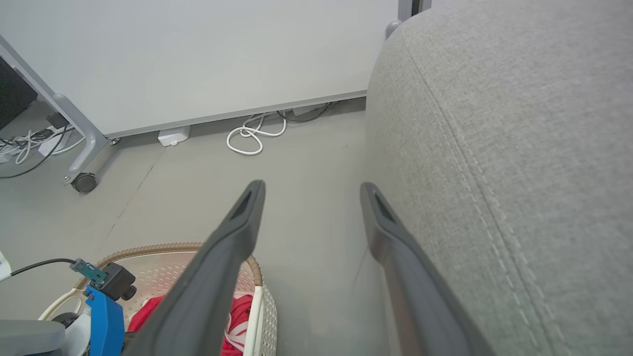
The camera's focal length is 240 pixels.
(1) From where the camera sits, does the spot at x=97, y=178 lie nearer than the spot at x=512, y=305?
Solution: No
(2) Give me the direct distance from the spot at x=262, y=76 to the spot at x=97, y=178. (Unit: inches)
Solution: 24.9
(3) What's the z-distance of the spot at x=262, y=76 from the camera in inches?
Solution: 25.0
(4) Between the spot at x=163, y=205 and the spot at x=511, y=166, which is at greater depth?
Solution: spot at x=163, y=205
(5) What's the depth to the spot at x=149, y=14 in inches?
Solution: 20.5
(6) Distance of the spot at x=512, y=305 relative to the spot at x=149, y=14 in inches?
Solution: 29.2
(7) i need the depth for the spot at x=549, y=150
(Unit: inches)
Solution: 4.2
